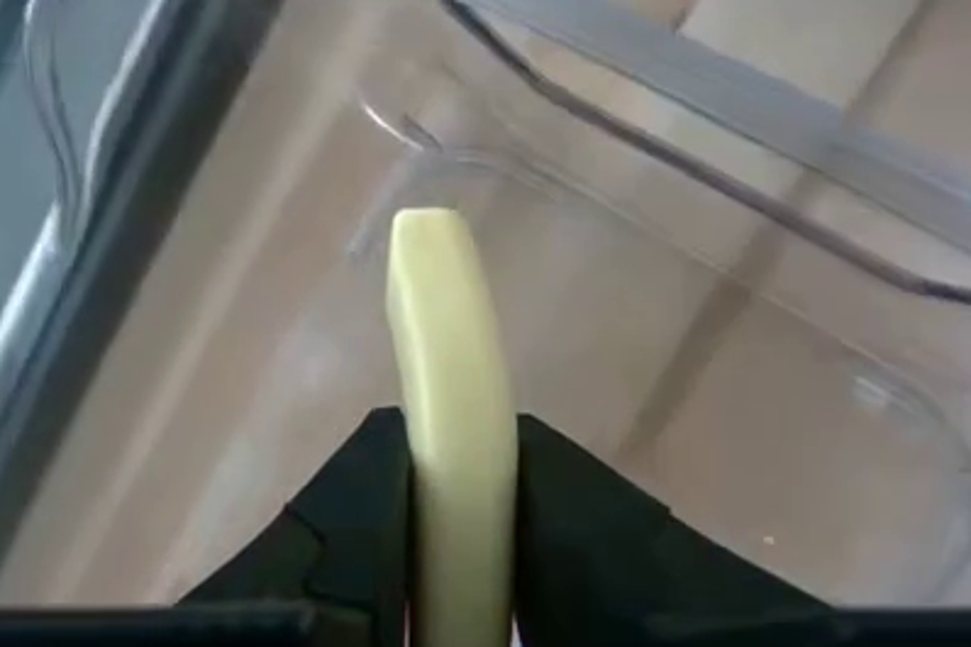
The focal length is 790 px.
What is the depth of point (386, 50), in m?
0.198
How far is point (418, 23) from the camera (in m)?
0.194
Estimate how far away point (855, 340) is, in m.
0.158
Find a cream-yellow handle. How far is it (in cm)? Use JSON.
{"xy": [447, 389], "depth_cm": 8.6}
